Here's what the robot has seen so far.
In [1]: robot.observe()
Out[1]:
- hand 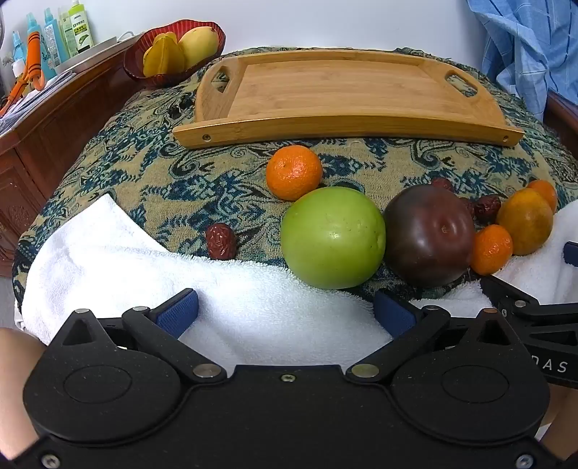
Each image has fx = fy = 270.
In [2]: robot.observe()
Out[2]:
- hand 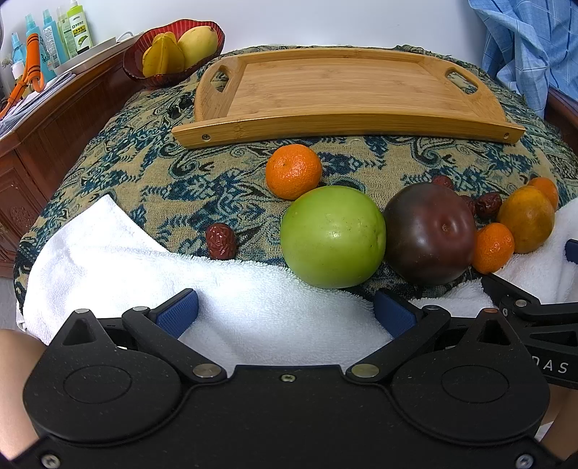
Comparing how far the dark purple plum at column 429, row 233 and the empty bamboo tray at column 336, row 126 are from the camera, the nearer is the dark purple plum.
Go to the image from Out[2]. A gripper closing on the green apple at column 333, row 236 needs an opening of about 57 mm.
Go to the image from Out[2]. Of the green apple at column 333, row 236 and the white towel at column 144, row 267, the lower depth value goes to the green apple.
